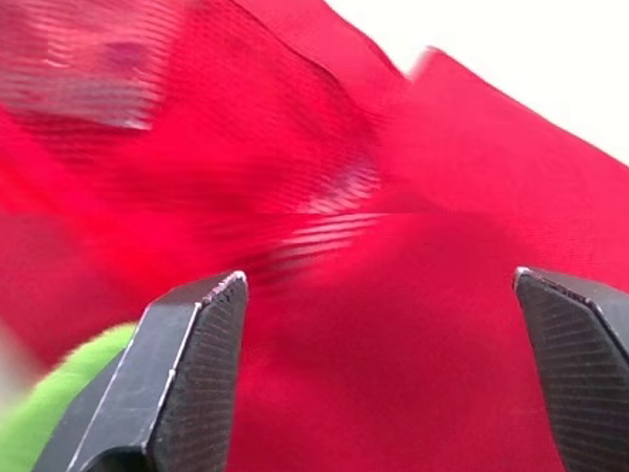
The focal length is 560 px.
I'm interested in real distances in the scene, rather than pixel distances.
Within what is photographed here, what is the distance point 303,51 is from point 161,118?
6.1 centimetres

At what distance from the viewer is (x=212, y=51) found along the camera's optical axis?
0.643ft

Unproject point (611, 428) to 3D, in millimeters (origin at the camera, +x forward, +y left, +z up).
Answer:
(67, -37, -24)

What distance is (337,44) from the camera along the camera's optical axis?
0.21 meters

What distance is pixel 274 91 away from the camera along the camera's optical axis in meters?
0.19

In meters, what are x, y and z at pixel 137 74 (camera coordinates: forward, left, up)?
(0.183, 0.058, 0.053)

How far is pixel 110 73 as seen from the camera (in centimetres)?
18.1

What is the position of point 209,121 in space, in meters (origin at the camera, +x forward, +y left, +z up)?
(0.179, 0.034, 0.037)

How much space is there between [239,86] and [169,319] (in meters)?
0.13

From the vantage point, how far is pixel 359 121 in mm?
194

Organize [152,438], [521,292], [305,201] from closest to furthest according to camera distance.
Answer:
[152,438]
[521,292]
[305,201]

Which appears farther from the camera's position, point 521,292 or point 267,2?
point 267,2

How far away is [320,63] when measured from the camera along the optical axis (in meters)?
0.20

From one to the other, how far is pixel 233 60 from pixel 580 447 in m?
0.17

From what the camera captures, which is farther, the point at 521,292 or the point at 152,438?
the point at 521,292

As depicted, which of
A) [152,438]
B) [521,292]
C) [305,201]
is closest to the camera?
[152,438]

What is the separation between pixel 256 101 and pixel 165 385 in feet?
0.46

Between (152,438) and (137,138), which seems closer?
(152,438)

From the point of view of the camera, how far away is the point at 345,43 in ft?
0.72

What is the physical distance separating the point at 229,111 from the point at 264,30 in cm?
4.3

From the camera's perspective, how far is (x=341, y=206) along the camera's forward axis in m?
0.17

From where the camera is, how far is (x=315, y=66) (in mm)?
202

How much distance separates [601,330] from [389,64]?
6.91 inches
